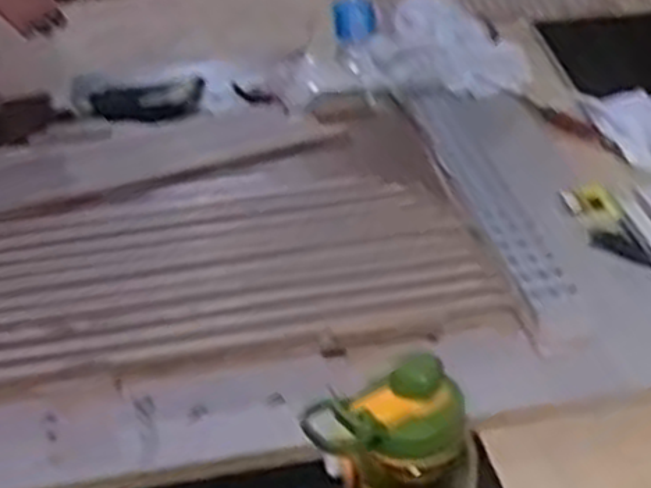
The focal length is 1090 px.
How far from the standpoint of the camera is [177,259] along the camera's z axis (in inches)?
44.64

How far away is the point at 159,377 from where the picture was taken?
3.281 feet

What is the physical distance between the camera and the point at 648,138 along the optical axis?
131.7 cm

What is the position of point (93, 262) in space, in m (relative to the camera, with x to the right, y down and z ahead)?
(-0.239, 0.019, 1.126)

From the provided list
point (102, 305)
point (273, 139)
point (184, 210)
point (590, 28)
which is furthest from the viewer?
point (590, 28)

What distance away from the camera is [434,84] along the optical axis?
1499 millimetres

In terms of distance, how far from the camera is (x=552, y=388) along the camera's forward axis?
0.97 meters

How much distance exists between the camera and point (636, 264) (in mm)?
1105

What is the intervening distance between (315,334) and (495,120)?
1.647 feet

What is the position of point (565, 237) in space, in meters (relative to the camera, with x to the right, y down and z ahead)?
(0.252, -0.007, 1.136)

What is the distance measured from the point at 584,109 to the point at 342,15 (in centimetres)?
40.3

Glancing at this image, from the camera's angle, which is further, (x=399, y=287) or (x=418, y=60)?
(x=418, y=60)

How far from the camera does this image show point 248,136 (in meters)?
1.40

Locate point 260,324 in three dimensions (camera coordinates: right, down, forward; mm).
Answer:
(-63, 79, 1070)

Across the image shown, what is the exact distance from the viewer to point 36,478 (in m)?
0.91

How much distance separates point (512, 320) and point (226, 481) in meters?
0.31

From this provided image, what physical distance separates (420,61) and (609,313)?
60.2 centimetres

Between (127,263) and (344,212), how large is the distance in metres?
0.24

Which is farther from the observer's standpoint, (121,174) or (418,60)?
(418,60)

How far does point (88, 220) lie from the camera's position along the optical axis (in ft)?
3.95

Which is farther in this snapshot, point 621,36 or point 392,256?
point 621,36

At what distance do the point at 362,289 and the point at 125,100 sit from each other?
0.54m

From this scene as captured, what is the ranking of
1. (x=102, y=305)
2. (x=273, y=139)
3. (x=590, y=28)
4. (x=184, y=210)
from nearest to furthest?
1. (x=102, y=305)
2. (x=184, y=210)
3. (x=273, y=139)
4. (x=590, y=28)
